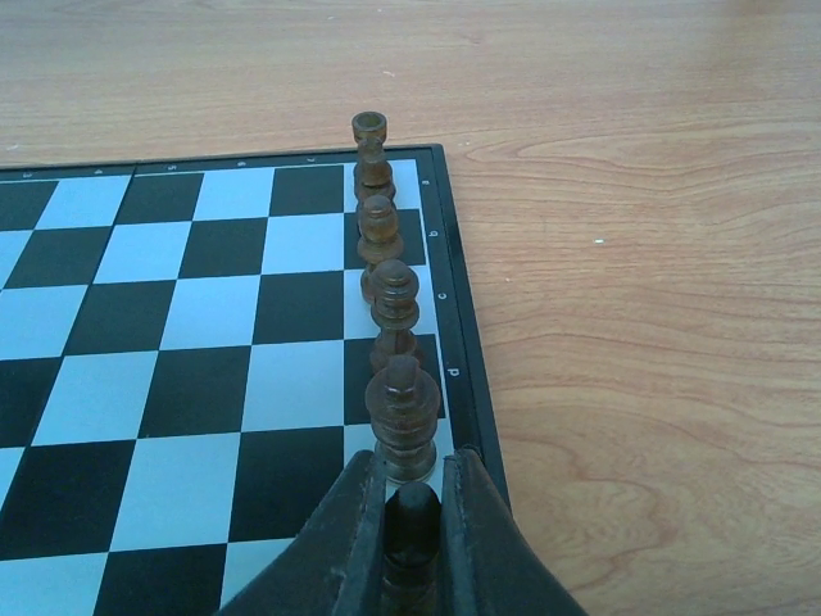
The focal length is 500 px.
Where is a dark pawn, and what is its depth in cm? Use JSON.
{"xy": [394, 282], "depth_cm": 12.9}
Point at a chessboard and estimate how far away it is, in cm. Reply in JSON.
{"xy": [189, 330], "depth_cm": 17.6}
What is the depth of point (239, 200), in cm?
21.6
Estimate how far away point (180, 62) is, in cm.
31.5
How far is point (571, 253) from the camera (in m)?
0.22
